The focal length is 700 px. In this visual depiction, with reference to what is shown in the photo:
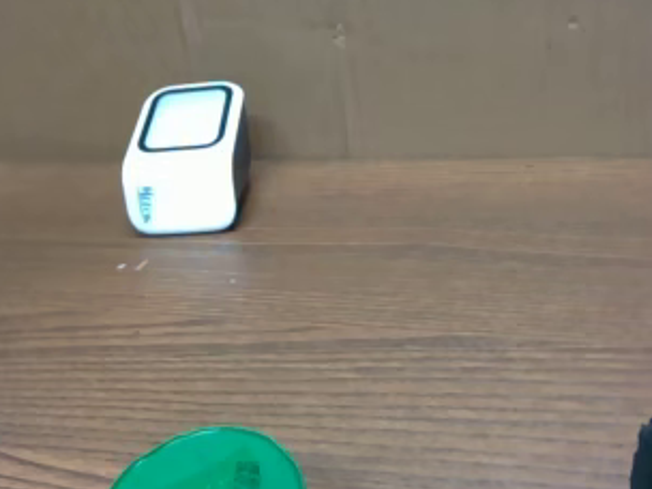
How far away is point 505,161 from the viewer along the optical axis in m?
0.606

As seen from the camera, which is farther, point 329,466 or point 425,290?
point 425,290

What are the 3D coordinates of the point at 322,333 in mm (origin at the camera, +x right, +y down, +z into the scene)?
(-2, 53, 424)

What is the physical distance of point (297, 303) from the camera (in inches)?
17.88

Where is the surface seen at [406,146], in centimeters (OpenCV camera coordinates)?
(7.2, -8.9, 62.7)

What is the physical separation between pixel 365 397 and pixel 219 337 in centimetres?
10.6

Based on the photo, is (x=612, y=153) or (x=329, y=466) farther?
(x=612, y=153)

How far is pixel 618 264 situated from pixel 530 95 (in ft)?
0.610

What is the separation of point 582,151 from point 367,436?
355mm

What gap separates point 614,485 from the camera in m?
0.310

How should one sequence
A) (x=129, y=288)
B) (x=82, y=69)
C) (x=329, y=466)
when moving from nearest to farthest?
(x=329, y=466)
(x=129, y=288)
(x=82, y=69)

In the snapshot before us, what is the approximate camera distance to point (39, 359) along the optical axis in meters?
0.432

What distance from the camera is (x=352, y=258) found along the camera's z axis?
49.5cm

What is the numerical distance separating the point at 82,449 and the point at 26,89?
47.8 cm

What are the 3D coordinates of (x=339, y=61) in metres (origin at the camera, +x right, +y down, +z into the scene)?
(0.012, -0.162, 0.604)

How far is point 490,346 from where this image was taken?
0.396 m

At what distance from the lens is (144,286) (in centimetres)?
49.4

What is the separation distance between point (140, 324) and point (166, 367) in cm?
5.2

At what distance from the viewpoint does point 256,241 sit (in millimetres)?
533

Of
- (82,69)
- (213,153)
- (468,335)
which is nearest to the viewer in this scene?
(468,335)

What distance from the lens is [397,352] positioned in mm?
401

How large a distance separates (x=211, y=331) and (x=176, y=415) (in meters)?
0.073
